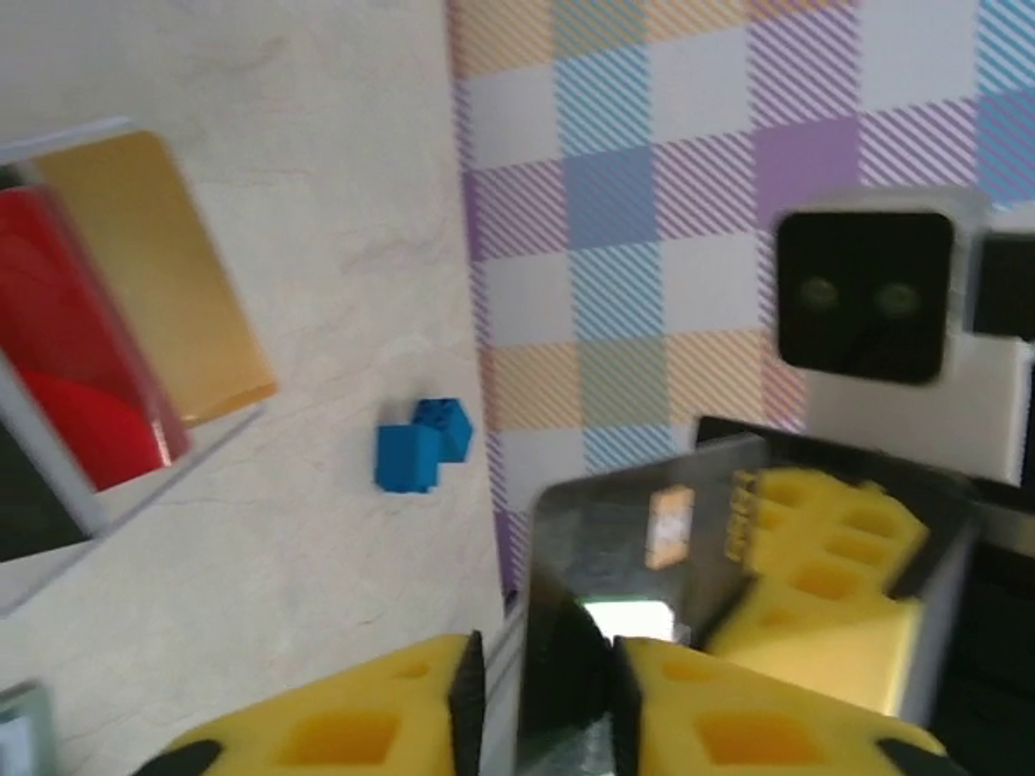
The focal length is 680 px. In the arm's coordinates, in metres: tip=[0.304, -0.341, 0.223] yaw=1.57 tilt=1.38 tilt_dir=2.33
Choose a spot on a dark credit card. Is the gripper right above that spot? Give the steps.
Dark credit card: pixel (594, 549)
Spot straight below the gripper: (547, 670)
Offset right in the image ~ -0.007 m (measured in the arm's xy plane; from this camera angle, the point appears right of the landing spot)
Offset up in the image ~ 0.015 m
Image right, in the arm's axes = (cos(yaw), sin(yaw)) = (cos(1.57), sin(1.57)) = (0.001, 1.000)
Image up, in the arm's axes = (-sin(yaw), cos(yaw)) = (-1.000, 0.001)
Move = offset right * image right + offset up * image up = -0.007 * (0.001, 1.000) + 0.015 * (-1.000, 0.001) = (-0.015, -0.007) m
Goal = tip + move = (0.304, -0.341) + (-0.015, -0.007) = (0.289, -0.348) m
Distance to move = sqrt((-0.015)**2 + (-0.007)**2) = 0.017 m
Lined up (within 0.02 m)? 0.017 < 0.02, so yes
